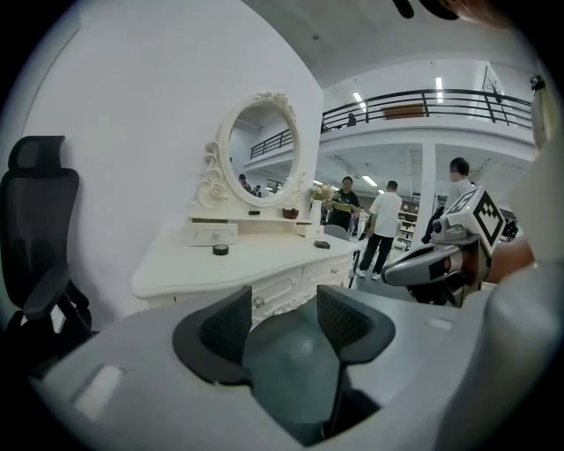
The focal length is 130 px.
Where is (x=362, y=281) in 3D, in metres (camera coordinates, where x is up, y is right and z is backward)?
(-0.912, 1.184, -1.775)

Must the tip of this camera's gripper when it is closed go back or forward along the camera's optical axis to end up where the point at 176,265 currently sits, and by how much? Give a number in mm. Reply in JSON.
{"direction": "forward", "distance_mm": 152}

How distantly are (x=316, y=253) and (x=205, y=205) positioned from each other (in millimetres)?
542

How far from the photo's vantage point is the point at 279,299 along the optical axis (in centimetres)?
42.5

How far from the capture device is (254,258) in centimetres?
39.8

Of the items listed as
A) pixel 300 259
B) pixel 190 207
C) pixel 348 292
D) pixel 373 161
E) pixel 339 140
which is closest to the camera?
pixel 348 292

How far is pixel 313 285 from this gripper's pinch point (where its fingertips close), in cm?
50.2

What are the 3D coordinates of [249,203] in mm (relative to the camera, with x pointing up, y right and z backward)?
(98, -191, -704)

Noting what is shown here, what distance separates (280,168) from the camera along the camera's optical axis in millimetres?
834

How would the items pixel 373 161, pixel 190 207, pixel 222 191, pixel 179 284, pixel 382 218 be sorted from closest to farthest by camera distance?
pixel 179 284 → pixel 190 207 → pixel 222 191 → pixel 382 218 → pixel 373 161

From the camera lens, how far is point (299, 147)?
2.717ft

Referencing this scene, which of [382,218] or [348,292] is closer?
[348,292]

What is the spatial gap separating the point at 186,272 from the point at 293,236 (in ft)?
1.881

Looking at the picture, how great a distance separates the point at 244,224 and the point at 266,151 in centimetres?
45.7

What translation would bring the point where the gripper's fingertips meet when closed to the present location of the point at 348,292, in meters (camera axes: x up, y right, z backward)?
(0.009, 0.031, 0.037)

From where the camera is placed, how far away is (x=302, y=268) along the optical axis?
0.475 metres

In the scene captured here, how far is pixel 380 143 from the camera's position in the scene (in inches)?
80.77

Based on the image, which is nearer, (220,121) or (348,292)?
(348,292)

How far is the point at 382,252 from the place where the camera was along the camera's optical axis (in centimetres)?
178.2

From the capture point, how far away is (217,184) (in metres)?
0.577

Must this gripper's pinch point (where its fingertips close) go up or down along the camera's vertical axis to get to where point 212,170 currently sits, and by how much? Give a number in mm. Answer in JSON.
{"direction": "up", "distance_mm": 292}

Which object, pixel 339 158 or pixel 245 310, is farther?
pixel 339 158

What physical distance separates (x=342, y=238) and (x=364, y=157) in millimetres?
2917

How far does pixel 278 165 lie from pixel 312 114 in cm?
57.1

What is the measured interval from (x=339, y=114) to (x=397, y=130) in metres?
1.843

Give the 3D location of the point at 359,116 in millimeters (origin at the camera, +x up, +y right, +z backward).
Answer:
(2800, 1960, -2719)

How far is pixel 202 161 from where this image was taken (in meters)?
0.542
